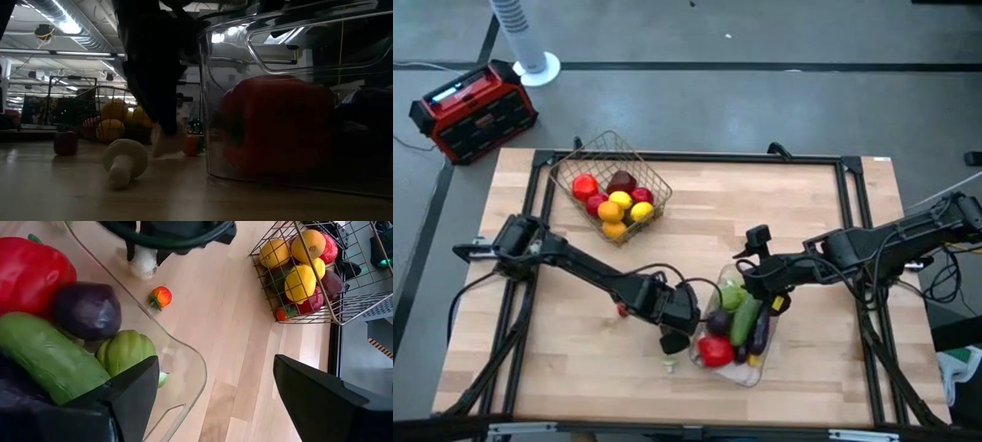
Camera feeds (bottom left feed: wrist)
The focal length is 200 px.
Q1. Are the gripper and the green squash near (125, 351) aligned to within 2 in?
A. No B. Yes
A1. A

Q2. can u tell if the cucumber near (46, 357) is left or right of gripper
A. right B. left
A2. B

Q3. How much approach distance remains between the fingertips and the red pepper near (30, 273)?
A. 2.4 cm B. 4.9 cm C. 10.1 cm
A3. C

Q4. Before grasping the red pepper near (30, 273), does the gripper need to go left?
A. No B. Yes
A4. B

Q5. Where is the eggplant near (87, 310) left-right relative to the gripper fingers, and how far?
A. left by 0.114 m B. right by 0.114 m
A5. A

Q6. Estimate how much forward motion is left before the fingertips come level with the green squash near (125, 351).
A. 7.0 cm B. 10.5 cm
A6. B

